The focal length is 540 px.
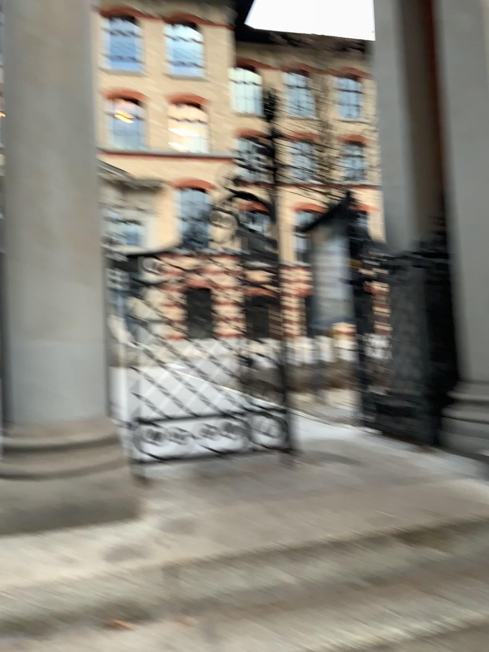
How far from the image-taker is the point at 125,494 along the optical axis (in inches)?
76.7

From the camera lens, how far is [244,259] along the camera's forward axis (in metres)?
2.81

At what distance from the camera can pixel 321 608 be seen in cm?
150

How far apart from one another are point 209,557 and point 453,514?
89cm

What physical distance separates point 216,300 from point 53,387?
3.29ft

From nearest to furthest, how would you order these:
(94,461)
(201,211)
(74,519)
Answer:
1. (74,519)
2. (94,461)
3. (201,211)

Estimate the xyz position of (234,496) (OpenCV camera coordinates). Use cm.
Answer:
(-4, 69, 212)

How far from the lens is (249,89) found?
2.86 metres

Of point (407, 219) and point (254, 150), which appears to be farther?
point (407, 219)

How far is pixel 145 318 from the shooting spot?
2.68m

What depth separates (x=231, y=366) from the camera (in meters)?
2.75

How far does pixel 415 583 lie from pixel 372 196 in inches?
102

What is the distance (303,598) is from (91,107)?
75.6 inches

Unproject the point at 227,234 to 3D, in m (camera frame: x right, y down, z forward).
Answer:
(-0.09, -0.44, 2.80)

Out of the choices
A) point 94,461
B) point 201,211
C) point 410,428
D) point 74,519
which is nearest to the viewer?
point 74,519

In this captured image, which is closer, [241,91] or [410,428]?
[241,91]

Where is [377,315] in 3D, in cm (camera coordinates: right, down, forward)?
(85, -2, 347)

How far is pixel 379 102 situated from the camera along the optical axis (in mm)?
3520

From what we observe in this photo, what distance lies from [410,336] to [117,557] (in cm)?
229

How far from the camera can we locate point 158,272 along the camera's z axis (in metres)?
2.71

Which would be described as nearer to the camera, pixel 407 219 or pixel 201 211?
pixel 201 211

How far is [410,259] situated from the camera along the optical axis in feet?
10.2

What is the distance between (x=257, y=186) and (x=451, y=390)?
150cm
